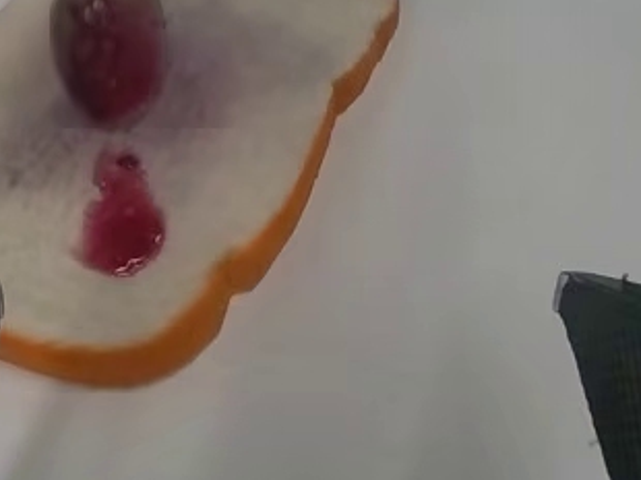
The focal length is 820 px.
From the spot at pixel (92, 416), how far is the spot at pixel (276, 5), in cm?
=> about 12.3 cm
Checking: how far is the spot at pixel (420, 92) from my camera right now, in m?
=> about 0.219 m
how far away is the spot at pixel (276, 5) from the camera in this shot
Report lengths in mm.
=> about 225 mm
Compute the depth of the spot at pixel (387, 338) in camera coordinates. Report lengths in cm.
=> about 17.7 cm
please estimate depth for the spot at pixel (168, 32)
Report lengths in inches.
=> about 8.4 in
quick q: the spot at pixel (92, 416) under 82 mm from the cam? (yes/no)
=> no
